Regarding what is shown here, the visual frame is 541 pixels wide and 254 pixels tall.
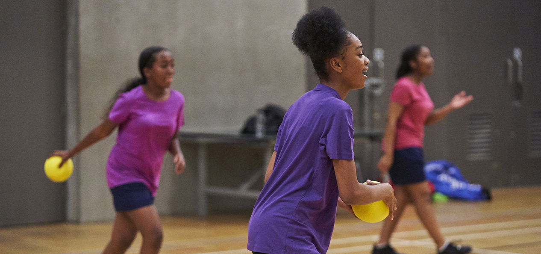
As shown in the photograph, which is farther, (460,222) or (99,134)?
(460,222)

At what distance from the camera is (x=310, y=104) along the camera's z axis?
455cm

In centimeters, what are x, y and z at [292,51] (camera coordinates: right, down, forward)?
(30, -104, 1775)

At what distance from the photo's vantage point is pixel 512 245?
11.8 metres

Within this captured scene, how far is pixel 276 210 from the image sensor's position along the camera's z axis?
176 inches

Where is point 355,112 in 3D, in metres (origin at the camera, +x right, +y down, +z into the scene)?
(1.28, -0.22, 19.41)

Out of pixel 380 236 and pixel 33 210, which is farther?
pixel 33 210

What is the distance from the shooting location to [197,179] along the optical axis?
1634cm

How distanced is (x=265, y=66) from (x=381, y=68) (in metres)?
2.91

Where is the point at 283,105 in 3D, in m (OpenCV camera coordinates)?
(0.19, -0.30, 17.66)

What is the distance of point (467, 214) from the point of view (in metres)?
15.9

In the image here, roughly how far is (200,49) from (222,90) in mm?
729

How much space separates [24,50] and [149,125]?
6193mm

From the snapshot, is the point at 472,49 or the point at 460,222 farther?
the point at 472,49

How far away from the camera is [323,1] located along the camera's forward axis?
18.6 m

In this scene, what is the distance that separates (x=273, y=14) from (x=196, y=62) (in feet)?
5.27

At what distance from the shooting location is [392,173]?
10.8 meters

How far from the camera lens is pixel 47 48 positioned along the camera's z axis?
1445 cm

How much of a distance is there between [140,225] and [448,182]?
11427 mm

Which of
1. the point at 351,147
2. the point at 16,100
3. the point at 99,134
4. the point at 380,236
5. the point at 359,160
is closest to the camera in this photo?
the point at 351,147

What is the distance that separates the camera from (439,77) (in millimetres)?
21125

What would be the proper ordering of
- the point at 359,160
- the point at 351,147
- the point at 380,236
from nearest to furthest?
1. the point at 351,147
2. the point at 380,236
3. the point at 359,160

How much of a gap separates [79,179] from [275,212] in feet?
34.2
